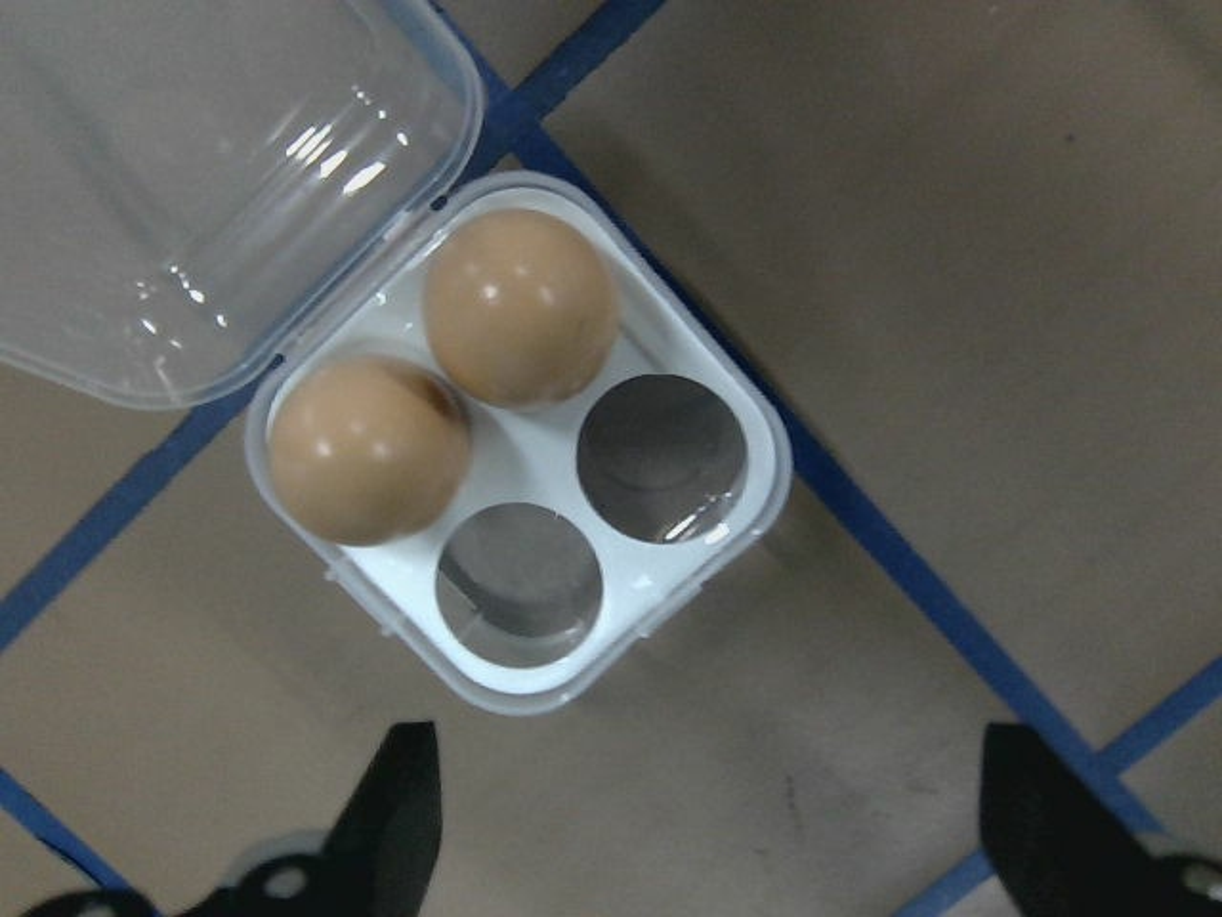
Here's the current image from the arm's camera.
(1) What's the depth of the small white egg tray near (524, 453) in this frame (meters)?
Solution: Roughly 0.210 meters.
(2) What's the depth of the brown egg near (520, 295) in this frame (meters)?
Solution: Roughly 0.172 meters.
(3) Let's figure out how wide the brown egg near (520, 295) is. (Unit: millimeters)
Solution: About 40 millimeters, judging by the image.
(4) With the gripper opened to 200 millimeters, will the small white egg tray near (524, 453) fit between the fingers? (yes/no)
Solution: yes
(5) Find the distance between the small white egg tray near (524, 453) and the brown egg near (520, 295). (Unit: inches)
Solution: The distance is about 1.9 inches.
